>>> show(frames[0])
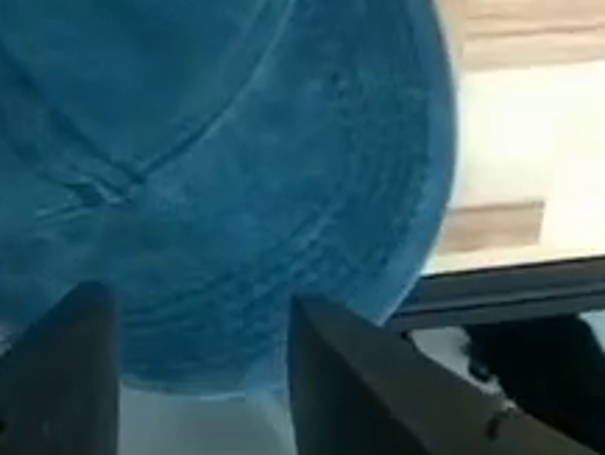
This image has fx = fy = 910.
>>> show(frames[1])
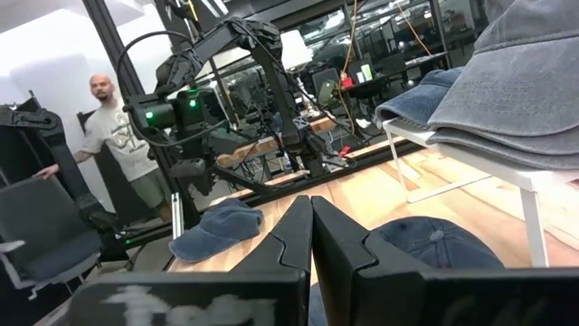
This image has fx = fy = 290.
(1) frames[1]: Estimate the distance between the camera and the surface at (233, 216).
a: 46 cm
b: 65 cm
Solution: b
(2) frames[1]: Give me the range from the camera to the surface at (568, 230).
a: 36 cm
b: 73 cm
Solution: a
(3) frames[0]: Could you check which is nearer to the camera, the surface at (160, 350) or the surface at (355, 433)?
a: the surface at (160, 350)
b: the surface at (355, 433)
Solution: b
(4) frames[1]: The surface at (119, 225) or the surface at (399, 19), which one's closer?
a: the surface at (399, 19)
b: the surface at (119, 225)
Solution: b
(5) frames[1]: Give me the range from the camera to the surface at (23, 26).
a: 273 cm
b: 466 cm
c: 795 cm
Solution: a
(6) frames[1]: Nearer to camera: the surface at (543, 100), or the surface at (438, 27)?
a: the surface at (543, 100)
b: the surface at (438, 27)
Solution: a
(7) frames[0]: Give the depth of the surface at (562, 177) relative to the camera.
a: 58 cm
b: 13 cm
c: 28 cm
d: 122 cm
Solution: c
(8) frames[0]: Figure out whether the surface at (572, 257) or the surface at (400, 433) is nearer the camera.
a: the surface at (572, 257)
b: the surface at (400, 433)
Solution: b
